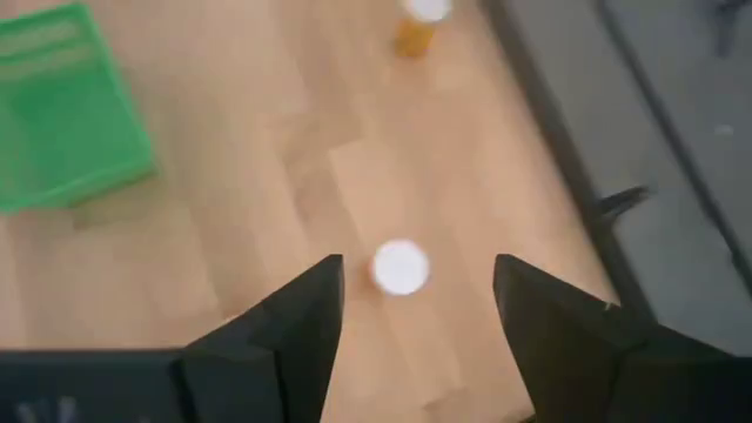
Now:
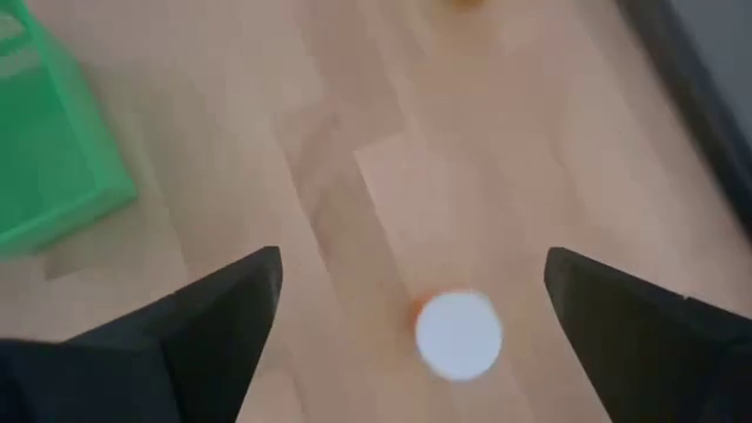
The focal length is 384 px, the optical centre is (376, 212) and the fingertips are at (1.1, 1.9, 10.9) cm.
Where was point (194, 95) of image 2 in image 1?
[204, 97]
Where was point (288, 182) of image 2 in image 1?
[277, 169]
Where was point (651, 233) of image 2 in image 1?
[525, 219]
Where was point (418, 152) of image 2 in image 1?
[376, 154]
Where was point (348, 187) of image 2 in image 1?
[323, 175]
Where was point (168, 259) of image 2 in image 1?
[179, 222]
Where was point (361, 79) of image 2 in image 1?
[336, 99]
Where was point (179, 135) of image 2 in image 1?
[190, 127]
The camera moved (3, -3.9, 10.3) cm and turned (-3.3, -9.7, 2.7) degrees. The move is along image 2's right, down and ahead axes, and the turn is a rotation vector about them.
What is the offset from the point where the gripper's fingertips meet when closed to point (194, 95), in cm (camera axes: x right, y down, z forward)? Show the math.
In image 1: (204, 97)
Lens distortion: small
Without the rotation = (204, 97) rotated by (3.3, 9.7, -2.7) degrees = (270, 87)
Shift in x = 270 - 194 = 76 px
Pixels from centre = 270 - 376 = -106 px
Depth = (focal length * move right - pixels from centre * move ahead) / shift = (384 * 3 - (-106) * 10.3) / 76 = (1152 - (-1091.8)) / 76 = 2243.8 / 76 = 29.5 cm
Right of the camera = (x - centre x) * depth / focal length = (194 - 376) * 29.5 / 384 = -14.0 cm
Down from the camera = (y - centre y) * depth / focal length = (95 - 212) * 29.5 / 384 = -9.0 cm
From the fingertips = (right, down, depth) - fingertips = (-14.0, -9.0, 29.5) - (1.1, 1.9, 10.9) = (-15.1, -10.9, 18.6) cm
Between the fingers? no
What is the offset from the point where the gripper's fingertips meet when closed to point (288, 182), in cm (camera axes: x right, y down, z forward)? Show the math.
In image 1: (277, 169)
Lens distortion: small
Without the rotation = (277, 169) rotated by (3.3, 9.7, -2.7) degrees = (341, 151)
Shift in x = 341 - 288 = 53 px
Pixels from centre = 341 - 376 = -35 px
Depth = (focal length * move right - pixels from centre * move ahead) / shift = (384 * 3 - (-35) * 10.3) / 53 = (1152 - (-360.5)) / 53 = 1512.5 / 53 = 28.5 cm
Right of the camera = (x - centre x) * depth / focal length = (288 - 376) * 28.5 / 384 = -6.5 cm
Down from the camera = (y - centre y) * depth / focal length = (182 - 212) * 28.5 / 384 = -2.2 cm
From the fingertips = (right, down, depth) - fingertips = (-6.5, -2.2, 28.5) - (1.1, 1.9, 10.9) = (-7.6, -4.1, 17.6) cm
Between the fingers? no
